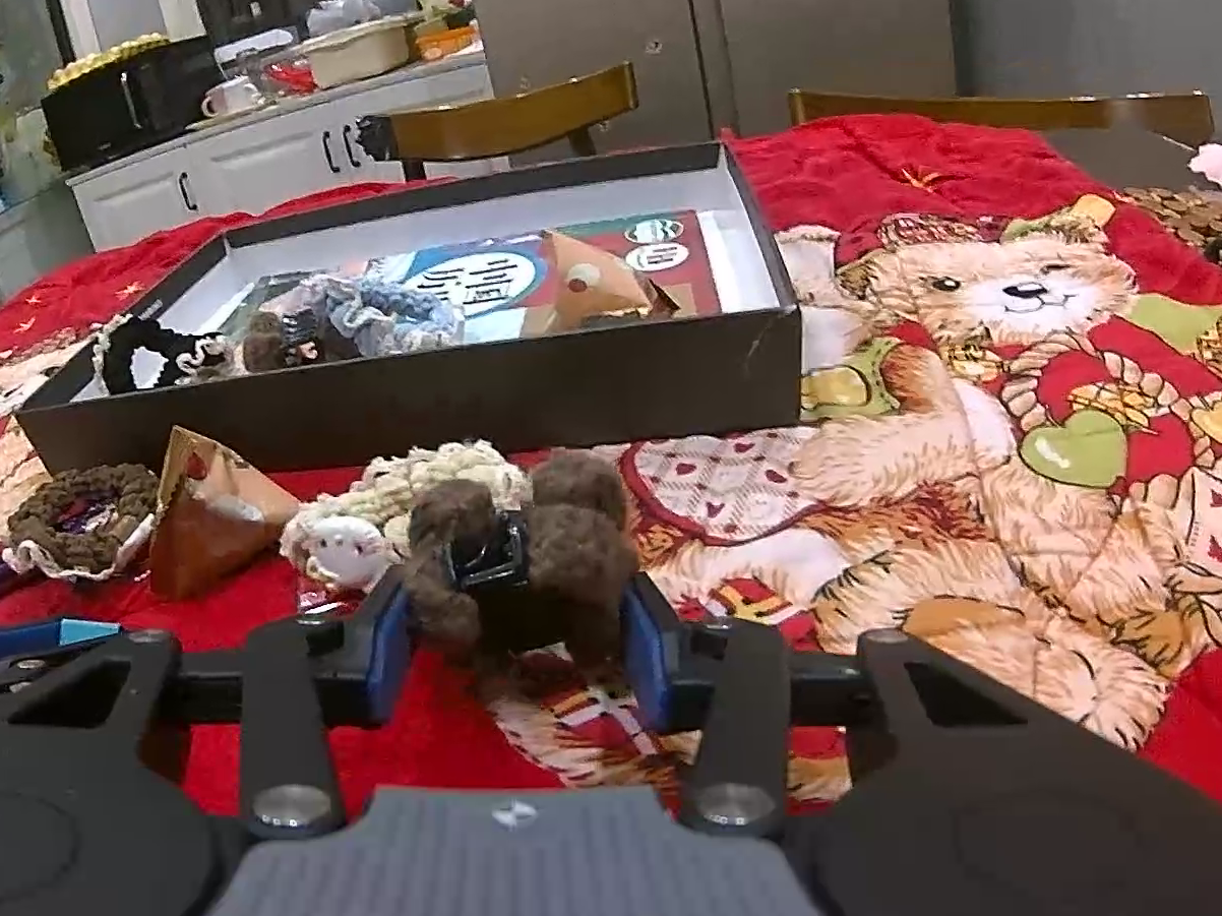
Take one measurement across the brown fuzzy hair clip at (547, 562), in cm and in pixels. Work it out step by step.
Physical size ≈ 4.1 cm
Edge pixels: (402, 573), (635, 556)
Size in the image = sqrt((635 - 402)^2 + (573 - 556)^2) = 234 px
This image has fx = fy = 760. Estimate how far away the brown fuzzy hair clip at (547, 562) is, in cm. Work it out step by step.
Depth = focal length * physical size / size in the image = 760 * 4.1 / 234 = 13.3 cm
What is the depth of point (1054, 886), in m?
0.04
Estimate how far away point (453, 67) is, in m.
1.69
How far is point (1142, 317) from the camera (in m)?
0.22
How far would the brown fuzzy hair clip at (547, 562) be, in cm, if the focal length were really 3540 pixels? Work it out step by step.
Depth = focal length * physical size / size in the image = 3540 * 4.1 / 234 = 62.0 cm
